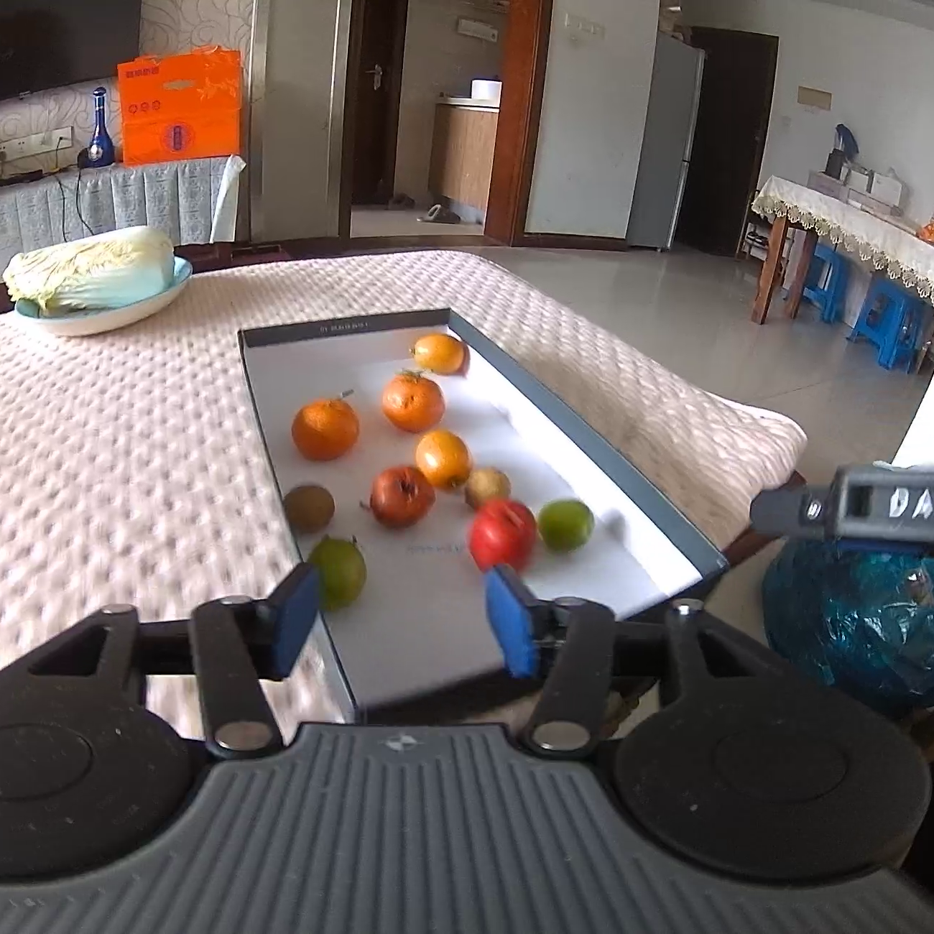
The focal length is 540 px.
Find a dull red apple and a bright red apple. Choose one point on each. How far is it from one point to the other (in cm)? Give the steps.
Dull red apple: pixel (401, 495), depth ~ 25.5 cm
Bright red apple: pixel (502, 534), depth ~ 23.5 cm
Difference across the image ~ 4.8 cm
Depth difference = 25.5 - 23.5 = 2.0 cm
Straight-line distance = sqrt(difference across the image**2 + depth difference**2) = sqrt(4.8**2 + 2.0**2) = 5.2 cm
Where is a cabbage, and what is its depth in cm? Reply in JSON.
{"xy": [95, 276], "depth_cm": 45.3}
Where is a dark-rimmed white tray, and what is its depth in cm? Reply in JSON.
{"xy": [585, 430], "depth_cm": 29.2}
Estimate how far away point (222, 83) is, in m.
1.342
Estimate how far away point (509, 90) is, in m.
2.287
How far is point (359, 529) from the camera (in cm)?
27.1
